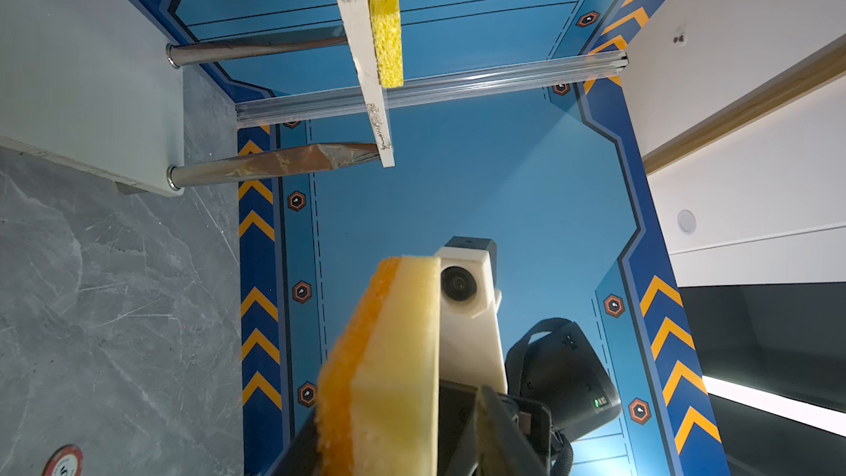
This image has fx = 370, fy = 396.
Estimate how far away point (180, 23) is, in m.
0.630
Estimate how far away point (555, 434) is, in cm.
25.9
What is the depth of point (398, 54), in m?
0.232
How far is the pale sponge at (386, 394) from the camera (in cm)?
7.2
